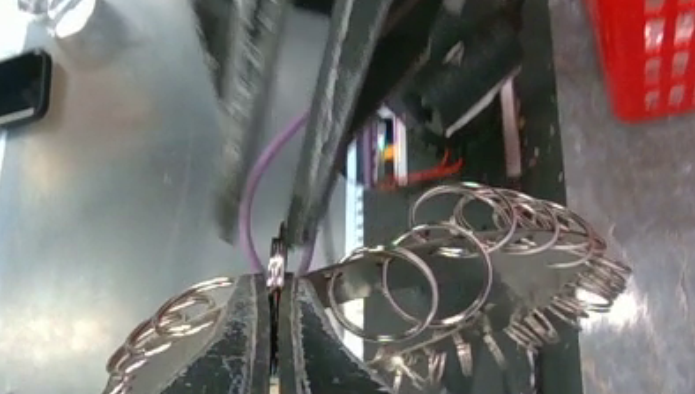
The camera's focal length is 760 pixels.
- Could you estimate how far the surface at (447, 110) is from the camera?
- approx. 45.8 cm
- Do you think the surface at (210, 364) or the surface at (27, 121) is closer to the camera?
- the surface at (210, 364)
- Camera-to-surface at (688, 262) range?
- approx. 50.4 cm
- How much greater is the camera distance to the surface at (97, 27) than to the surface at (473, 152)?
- approx. 15.2 cm
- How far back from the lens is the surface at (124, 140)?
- approx. 66.3 cm
